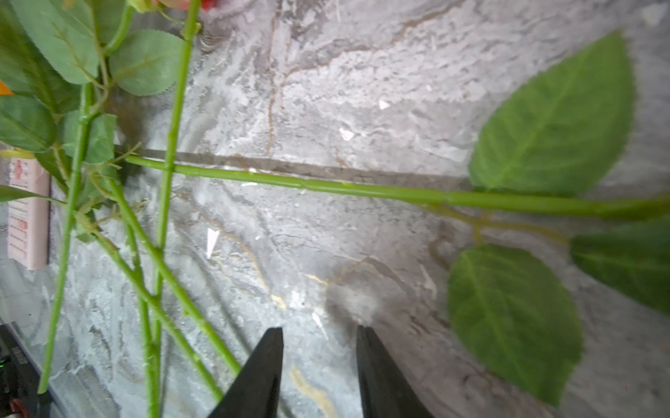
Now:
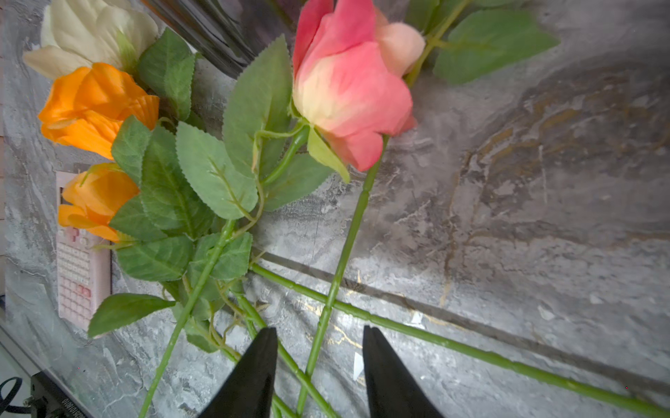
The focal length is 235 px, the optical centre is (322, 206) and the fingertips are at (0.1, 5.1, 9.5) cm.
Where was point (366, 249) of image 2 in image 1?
[214, 118]
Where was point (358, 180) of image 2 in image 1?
[207, 54]
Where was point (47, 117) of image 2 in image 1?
out of view
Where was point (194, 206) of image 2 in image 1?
[55, 81]
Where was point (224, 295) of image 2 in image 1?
[99, 185]
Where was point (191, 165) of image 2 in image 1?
[35, 26]
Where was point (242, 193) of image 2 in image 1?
[84, 56]
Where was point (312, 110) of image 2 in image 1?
out of view
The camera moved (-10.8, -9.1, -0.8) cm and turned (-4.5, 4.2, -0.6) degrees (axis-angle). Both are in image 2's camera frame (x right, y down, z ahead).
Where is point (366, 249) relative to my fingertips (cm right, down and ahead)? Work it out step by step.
In image 1: (214, 118)
Lens distortion: small
Without the rotation = (214, 118) rotated by (4.5, -4.2, 0.6) degrees = (189, 91)
Shift in x = 189 - 366 = -177 px
Pixels from centre = 189 - 322 = -133 px
Depth = (focal length * move right - pixels from centre * move ahead) / shift = (235 * (-10.8) - (-133) * (-0.8)) / (-177) = (-2538 - 106.4) / (-177) = -2644.4 / (-177) = 14.9 cm
Right of the camera ~ 2.9 cm
Down from the camera ~ 2.6 cm
Offset = (right, down, depth) - fingertips = (2.9, 2.6, 14.9) - (0.1, 5.1, 9.5) = (2.8, -2.5, 5.4) cm
Between the fingers? no
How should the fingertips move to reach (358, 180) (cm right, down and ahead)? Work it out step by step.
In image 1: (207, 54)
Lens distortion: small
Without the rotation = (207, 54) rotated by (4.5, -4.2, 0.6) degrees = (179, 18)
Shift in x = 179 - 358 = -179 px
Pixels from centre = 179 - 322 = -143 px
Depth = (focal length * move right - pixels from centre * move ahead) / shift = (235 * (-10.8) - (-143) * (-0.8)) / (-179) = (-2538 - 114.4) / (-179) = -2652.4 / (-179) = 14.8 cm
Right of the camera = (x - centre x) * depth / focal length = (358 - 322) * 14.8 / 235 = 2.3 cm
Down from the camera = (y - centre y) * depth / focal length = (180 - 206) * 14.8 / 235 = -1.6 cm
Offset = (right, down, depth) - fingertips = (2.3, -1.6, 14.8) - (0.1, 5.1, 9.5) = (2.2, -6.7, 5.3) cm
Between the fingers? no
